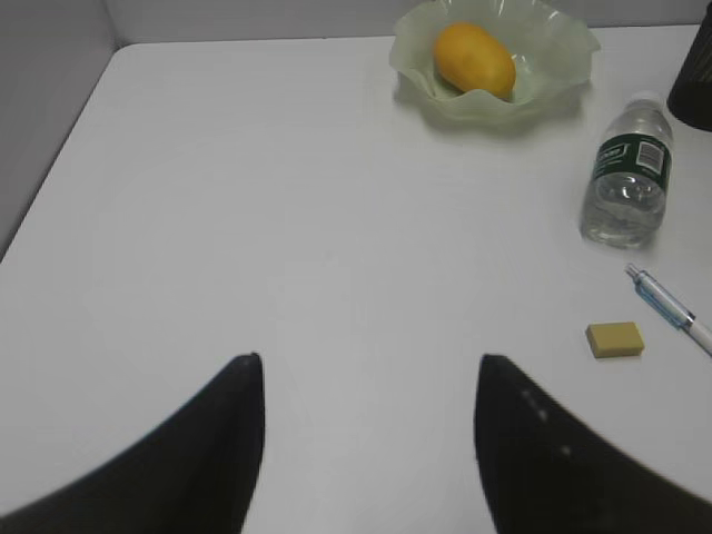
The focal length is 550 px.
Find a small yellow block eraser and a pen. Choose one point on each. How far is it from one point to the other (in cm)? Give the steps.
Small yellow block eraser: pixel (612, 339), depth ≈ 38.0 cm
Pen: pixel (649, 288), depth ≈ 41.2 cm
Difference across the image ≈ 5.4 cm
Depth difference = 41.2 - 38.0 = 3.2 cm
Straight-line distance = √(difference across the image² + depth difference²) = √(5.4² + 3.2²) = 6.3 cm
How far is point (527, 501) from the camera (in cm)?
8.8
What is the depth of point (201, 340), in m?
0.40
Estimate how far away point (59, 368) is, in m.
0.39
